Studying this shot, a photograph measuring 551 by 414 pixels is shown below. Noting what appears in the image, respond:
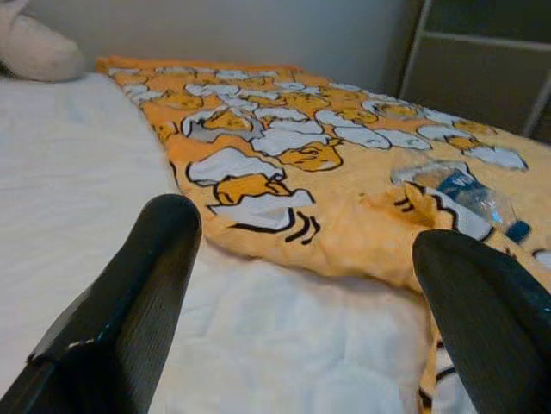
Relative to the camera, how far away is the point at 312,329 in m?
0.300

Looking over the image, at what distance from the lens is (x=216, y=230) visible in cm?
37.7

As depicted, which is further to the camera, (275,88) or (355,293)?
(275,88)

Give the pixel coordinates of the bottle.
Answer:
(461, 188)

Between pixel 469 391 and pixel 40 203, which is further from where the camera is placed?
pixel 40 203

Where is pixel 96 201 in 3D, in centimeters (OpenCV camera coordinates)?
(-22.9, -0.8, 44.1)

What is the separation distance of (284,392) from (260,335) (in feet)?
0.158

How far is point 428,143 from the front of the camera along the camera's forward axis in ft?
2.441

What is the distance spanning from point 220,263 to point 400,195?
0.208 metres

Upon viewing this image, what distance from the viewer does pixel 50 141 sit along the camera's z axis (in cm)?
59.3

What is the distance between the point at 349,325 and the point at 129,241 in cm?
26.7

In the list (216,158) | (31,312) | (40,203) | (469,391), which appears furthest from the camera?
(216,158)

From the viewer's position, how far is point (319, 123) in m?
0.799

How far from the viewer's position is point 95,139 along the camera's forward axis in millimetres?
614

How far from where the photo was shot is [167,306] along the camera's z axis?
79 mm

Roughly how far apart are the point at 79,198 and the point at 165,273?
432 mm

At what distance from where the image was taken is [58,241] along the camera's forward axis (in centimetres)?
36.5

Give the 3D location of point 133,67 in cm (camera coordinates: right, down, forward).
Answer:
(-46.5, -44.9, 112.3)
